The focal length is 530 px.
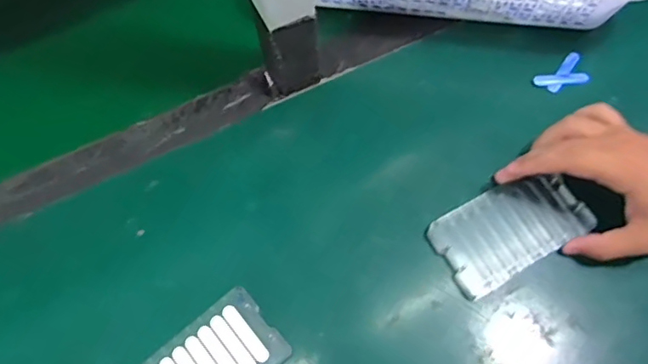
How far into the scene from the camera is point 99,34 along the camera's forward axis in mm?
537

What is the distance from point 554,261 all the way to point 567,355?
0.072 meters

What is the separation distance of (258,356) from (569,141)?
297 mm

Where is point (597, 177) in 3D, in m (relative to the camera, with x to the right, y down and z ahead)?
(0.203, -0.003, 0.394)

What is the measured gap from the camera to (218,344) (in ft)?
1.338

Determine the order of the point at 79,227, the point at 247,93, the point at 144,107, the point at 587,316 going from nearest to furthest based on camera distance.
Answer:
the point at 587,316 < the point at 79,227 < the point at 247,93 < the point at 144,107

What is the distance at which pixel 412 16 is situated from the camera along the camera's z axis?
0.529 metres

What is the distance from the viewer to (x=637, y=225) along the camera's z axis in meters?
0.402

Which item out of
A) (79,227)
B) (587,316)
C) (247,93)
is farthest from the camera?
(247,93)

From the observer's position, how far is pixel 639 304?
40.5cm

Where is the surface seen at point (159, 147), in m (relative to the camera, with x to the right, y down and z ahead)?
(-0.150, -0.031, 0.485)

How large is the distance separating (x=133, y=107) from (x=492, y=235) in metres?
0.401

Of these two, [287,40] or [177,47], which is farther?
[177,47]

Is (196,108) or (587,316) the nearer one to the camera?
(587,316)

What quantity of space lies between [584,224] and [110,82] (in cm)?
47.9

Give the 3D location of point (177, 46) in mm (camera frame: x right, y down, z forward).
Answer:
(-154, -142, 557)

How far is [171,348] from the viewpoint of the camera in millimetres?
408

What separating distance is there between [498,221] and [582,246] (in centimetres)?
6.6

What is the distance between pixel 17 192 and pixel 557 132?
46.8 cm

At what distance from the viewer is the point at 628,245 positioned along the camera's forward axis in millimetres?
407

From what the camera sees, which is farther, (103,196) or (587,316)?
(103,196)

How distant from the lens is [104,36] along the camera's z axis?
0.538 metres

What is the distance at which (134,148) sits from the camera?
48.6 cm
